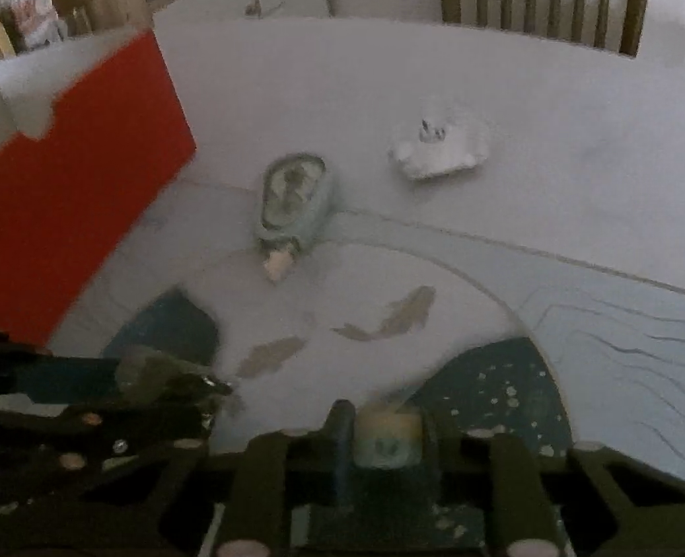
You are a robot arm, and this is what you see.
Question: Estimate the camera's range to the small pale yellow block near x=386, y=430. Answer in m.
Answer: ~0.122 m

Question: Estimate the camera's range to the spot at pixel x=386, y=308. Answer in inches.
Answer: ~9.2 in

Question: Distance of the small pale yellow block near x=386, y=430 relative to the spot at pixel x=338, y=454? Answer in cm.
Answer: ~2.9 cm

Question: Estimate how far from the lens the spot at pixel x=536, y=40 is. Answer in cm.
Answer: ~41.0 cm

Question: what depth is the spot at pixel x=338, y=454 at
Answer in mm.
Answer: ~96 mm

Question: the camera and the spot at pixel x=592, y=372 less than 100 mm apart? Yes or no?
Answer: no

